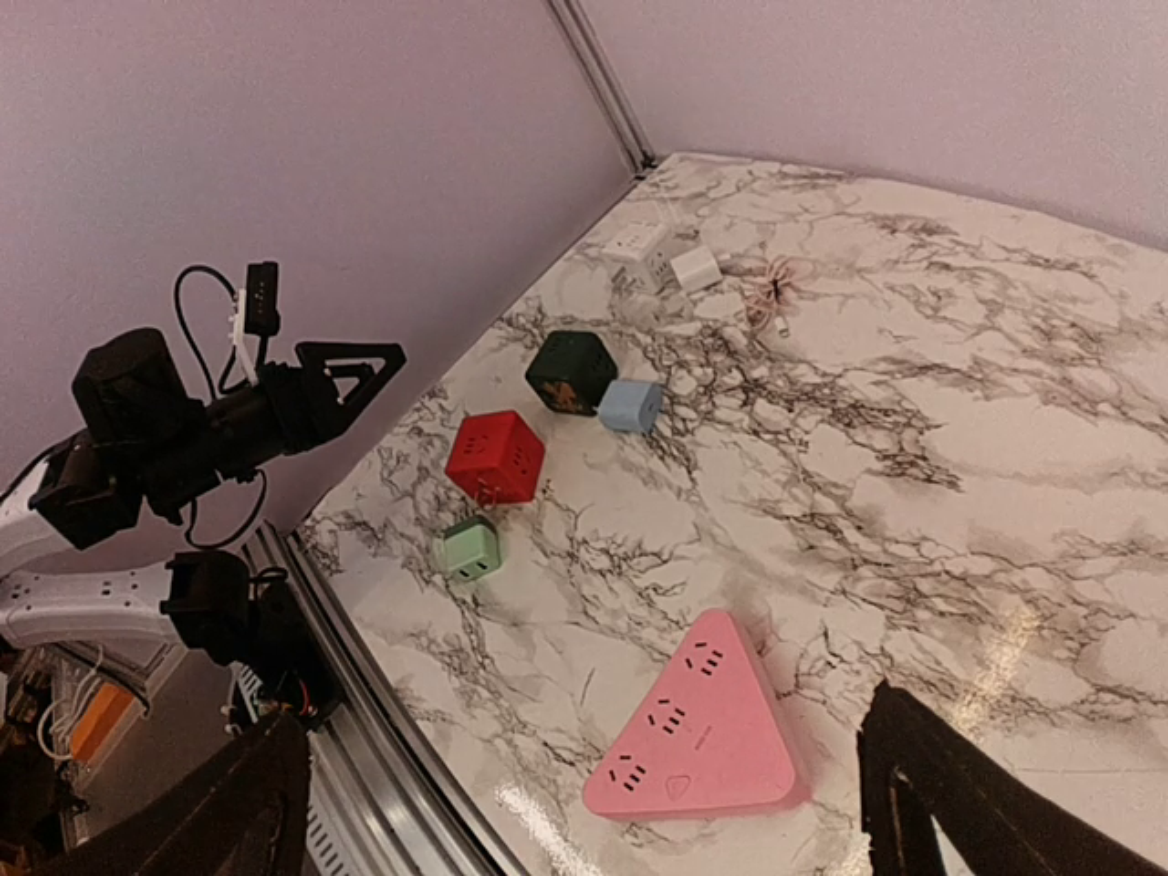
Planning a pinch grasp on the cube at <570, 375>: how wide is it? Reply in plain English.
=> Measured across, the cube at <570, 375> comes to 6.8 centimetres.
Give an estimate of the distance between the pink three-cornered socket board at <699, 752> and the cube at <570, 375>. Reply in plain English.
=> The real-world distance between the pink three-cornered socket board at <699, 752> and the cube at <570, 375> is approximately 32.7 centimetres.
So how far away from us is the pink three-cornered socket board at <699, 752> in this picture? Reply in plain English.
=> The pink three-cornered socket board at <699, 752> sits 31.9 centimetres from the camera.
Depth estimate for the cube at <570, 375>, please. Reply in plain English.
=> The distance between the lens and the cube at <570, 375> is 54.1 centimetres.
